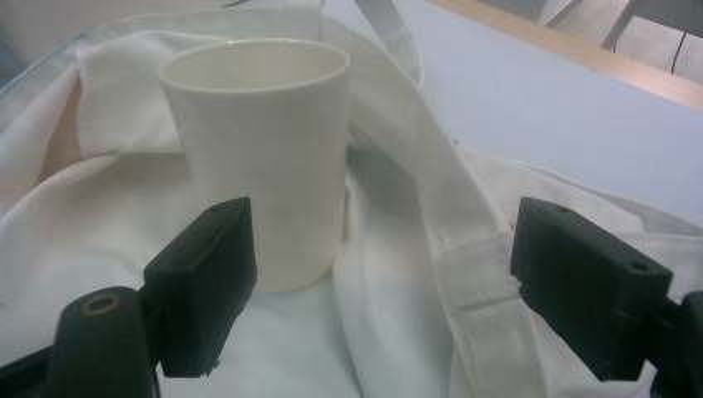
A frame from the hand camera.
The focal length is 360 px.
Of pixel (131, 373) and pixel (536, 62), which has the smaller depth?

pixel (131, 373)

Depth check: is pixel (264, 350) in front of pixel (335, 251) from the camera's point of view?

yep

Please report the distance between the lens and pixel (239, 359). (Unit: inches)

about 6.6 in

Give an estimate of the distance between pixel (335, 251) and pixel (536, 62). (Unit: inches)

about 11.5 in

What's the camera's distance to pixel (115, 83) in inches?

about 7.4 in

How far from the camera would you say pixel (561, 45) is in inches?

about 16.3 in

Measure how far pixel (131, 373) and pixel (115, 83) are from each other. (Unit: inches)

about 7.4 in

